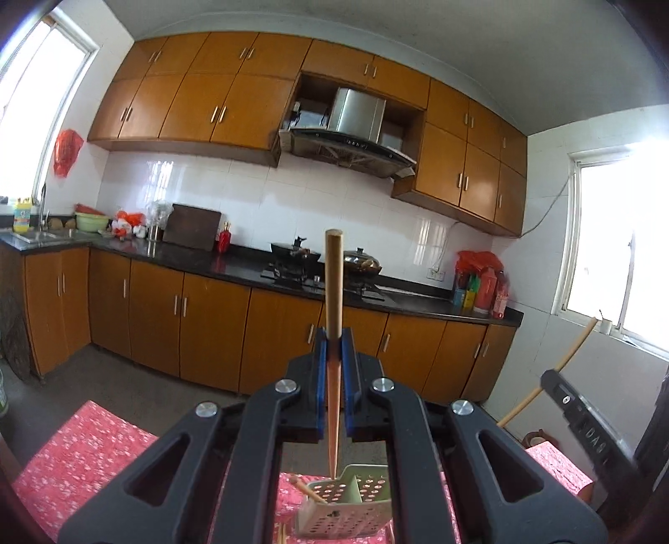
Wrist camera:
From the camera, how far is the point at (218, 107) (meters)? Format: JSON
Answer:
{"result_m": 1.30}
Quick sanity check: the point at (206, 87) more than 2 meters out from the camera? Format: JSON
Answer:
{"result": false}
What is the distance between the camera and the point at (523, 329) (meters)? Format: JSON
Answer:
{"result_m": 1.61}
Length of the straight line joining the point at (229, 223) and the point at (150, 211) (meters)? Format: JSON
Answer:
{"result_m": 0.67}
